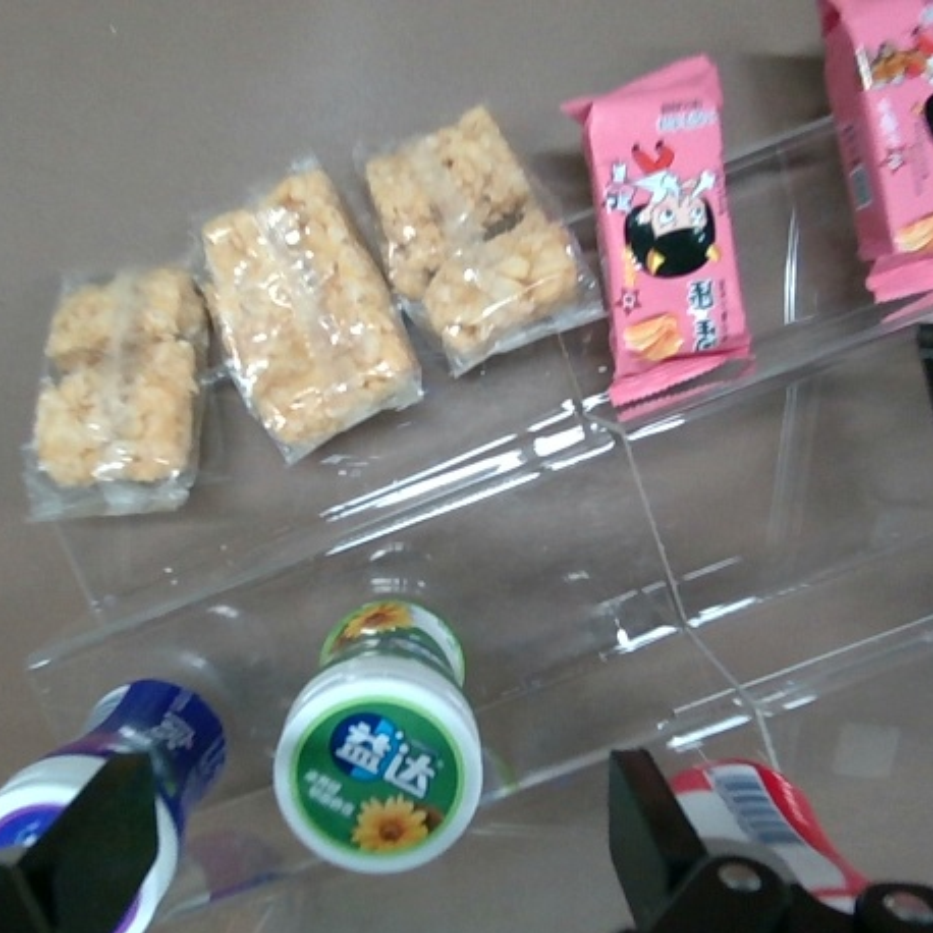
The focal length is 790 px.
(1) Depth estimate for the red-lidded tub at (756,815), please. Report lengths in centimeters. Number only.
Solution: 19.7
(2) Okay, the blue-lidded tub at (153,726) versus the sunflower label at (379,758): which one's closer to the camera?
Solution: sunflower label
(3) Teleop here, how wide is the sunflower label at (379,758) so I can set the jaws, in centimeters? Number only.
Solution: 4.2
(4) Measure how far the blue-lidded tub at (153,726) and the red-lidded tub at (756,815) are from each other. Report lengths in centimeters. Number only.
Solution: 18.3
